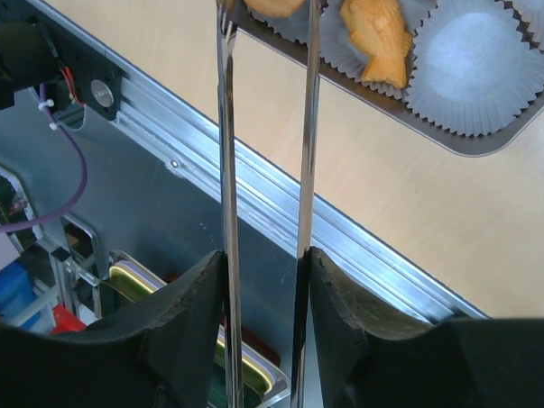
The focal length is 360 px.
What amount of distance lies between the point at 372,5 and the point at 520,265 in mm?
221

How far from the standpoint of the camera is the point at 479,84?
21.3 cm

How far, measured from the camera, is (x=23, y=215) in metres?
0.679

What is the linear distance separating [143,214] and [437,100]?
40.9 cm

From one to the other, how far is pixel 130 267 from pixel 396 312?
52.5 centimetres

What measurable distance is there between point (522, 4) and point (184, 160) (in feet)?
1.038

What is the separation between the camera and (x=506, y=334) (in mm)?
32

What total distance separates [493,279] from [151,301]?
0.293 meters

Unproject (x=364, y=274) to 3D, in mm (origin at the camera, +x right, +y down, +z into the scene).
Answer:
(94, 71, 356)

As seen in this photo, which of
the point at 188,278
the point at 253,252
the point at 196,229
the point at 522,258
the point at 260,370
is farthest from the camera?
the point at 260,370

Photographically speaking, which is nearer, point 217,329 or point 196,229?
point 217,329

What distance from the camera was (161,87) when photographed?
1.157 ft

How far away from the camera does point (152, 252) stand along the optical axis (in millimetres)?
556

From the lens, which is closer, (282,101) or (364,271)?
(282,101)

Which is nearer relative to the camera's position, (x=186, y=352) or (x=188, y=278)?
(x=186, y=352)

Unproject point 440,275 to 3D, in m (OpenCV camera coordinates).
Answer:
(0.150, 0.064, 0.312)

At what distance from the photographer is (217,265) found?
0.123 meters

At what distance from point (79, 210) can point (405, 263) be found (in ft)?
1.721

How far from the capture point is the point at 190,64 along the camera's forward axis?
31.9 centimetres

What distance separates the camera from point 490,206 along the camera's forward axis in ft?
0.839

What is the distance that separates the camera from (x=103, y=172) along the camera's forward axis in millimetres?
495

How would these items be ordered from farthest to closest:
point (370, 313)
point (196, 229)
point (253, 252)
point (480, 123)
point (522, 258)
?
point (196, 229) > point (253, 252) > point (522, 258) > point (480, 123) > point (370, 313)

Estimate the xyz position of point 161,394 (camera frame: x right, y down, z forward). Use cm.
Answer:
(-2.1, 3.6, 6.7)
